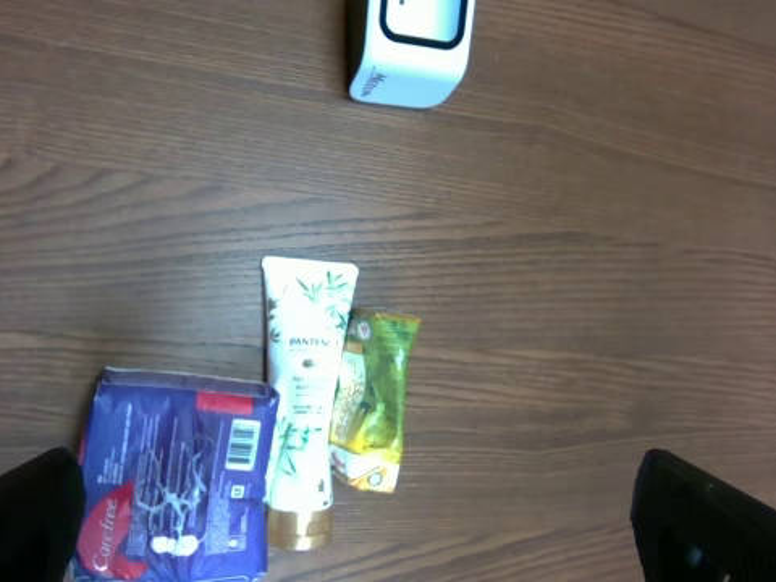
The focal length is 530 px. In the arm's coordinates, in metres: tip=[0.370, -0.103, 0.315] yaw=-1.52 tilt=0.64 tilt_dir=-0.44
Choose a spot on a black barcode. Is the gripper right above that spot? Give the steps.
Black barcode: pixel (244, 434)
Where the gripper would land: (211, 380)
Error right in the picture ≈ 0.021 m
Error up in the picture ≈ -0.035 m
Picture right, in the arm's axes = (cos(yaw), sin(yaw)) = (cos(-1.52), sin(-1.52)) = (0.051, -0.999)
Picture up, in the arm's axes = (-sin(yaw), cos(yaw)) = (0.999, 0.051)
Move = error right × picture right + error up × picture up = 0.021 × (0.051, -0.999) + (-0.035) × (0.999, 0.051) = (-0.034, -0.023) m
New position = tip + move = (0.370, -0.103) + (-0.034, -0.023) = (0.336, -0.126) m
Length of the move = √((-0.034)² + (-0.023)²) = 0.041 m
Lined up (within 0.02 m)? 0.041 ≥ 0.02, so no
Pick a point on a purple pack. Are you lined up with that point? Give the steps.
Purple pack: pixel (177, 442)
Where the gripper would land: (211, 380)
Error right in the picture ≈ -0.022 m
Error up in the picture ≈ -0.038 m
Picture right, in the arm's axes = (cos(yaw), sin(yaw)) = (cos(-1.52), sin(-1.52)) = (0.051, -0.999)
Picture up, in the arm's axes = (-sin(yaw), cos(yaw)) = (0.999, 0.051)
Move = error right × picture right + error up × picture up = -0.022 × (0.051, -0.999) + (-0.038) × (0.999, 0.051) = (-0.039, 0.020) m
New position = tip + move = (0.370, -0.103) + (-0.039, 0.020) = (0.331, -0.083) m
Length of the move = √((-0.039)² + 0.020²) = 0.044 m
Lined up (within 0.02 m)? 0.044 ≥ 0.02, so no
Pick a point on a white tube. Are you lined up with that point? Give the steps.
White tube: pixel (309, 285)
Where the gripper would land: (211, 380)
Error right in the picture ≈ 0.074 m
Error up in the picture ≈ 0.071 m
Picture right, in the arm's axes = (cos(yaw), sin(yaw)) = (cos(-1.52), sin(-1.52)) = (0.051, -0.999)
Picture up, in the arm's axes = (-sin(yaw), cos(yaw)) = (0.999, 0.051)
Move = error right × picture right + error up × picture up = 0.074 × (0.051, -0.999) + 0.071 × (0.999, 0.051) = (0.075, -0.070) m
New position = tip + move = (0.370, -0.103) + (0.075, -0.070) = (0.445, -0.173) m
Length of the move = √(0.075² + (-0.070)²) = 0.103 m
Lined up (within 0.02 m)? 0.103 ≥ 0.02, so no
